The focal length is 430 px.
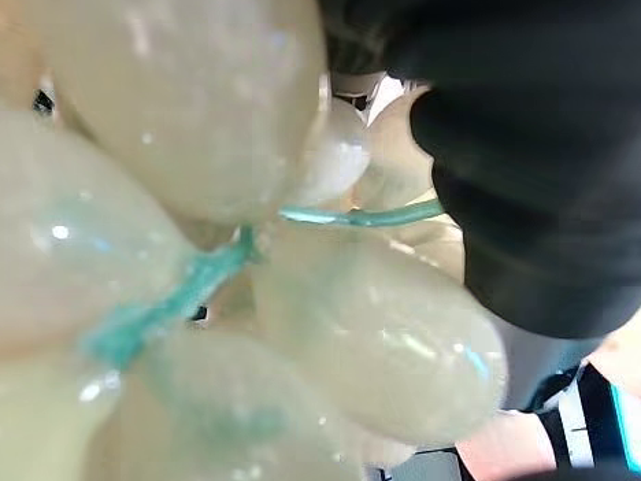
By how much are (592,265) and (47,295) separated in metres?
0.074

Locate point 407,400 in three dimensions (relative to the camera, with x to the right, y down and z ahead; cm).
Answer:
(1.5, 2.8, 7.1)

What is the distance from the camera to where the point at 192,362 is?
0.063 metres

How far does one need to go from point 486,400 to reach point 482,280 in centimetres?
2.2

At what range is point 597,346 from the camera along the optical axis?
71 millimetres

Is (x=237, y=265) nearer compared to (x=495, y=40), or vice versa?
(x=495, y=40)

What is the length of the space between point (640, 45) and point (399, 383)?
0.173 feet

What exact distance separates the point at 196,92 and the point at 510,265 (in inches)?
1.96

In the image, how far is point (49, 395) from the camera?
5.2 cm

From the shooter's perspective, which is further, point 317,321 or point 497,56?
point 317,321

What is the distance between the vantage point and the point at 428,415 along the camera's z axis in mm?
72

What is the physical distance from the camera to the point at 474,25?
0.046m

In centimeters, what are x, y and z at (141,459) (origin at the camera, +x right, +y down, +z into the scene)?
(-2.6, 3.2, 5.8)

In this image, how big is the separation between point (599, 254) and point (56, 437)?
75 mm

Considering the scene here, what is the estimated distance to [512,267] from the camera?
2.52 inches

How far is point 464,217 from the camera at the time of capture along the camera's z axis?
6.5 cm

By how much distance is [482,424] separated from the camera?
7.5cm

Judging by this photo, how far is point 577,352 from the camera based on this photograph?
0.233 ft

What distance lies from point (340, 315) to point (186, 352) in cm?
2.5

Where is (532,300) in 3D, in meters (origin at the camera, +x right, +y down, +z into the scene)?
(0.032, 0.009, 0.066)
